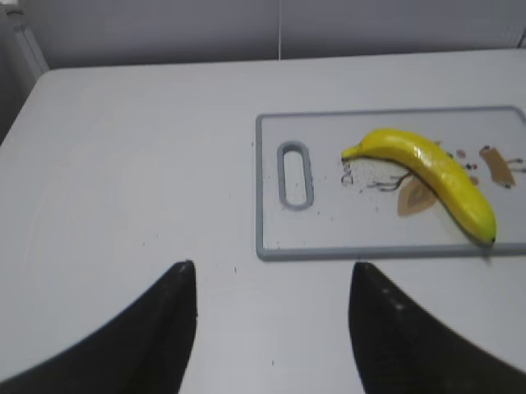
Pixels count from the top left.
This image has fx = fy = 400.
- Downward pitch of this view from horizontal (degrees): 51
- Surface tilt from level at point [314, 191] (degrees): 3
